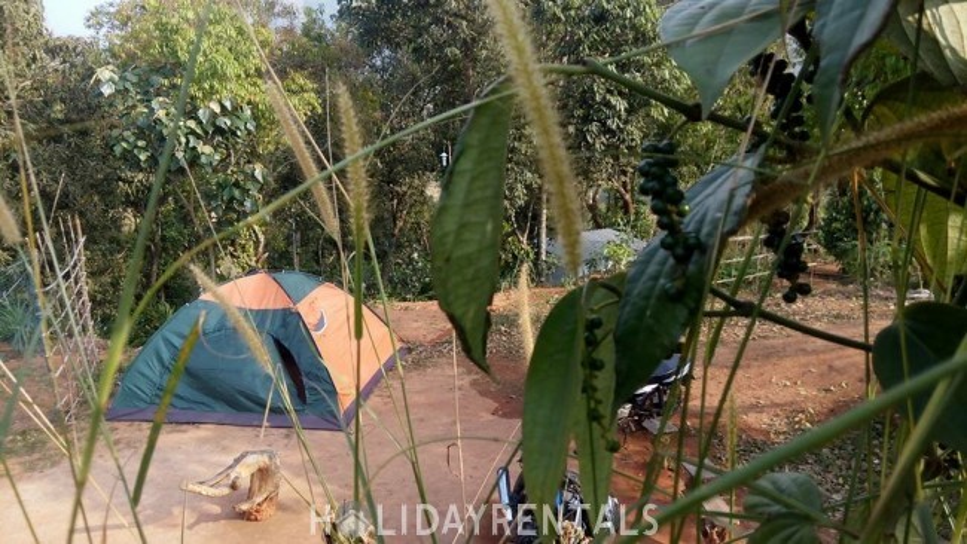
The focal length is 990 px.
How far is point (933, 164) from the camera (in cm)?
64.4
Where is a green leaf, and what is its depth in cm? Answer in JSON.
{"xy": [473, 228], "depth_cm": 53.7}
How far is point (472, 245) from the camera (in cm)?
53.8
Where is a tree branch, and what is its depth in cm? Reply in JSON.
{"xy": [781, 321], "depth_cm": 55.9}
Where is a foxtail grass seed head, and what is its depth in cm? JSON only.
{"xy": [354, 165], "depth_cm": 56.6}
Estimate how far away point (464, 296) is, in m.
0.54
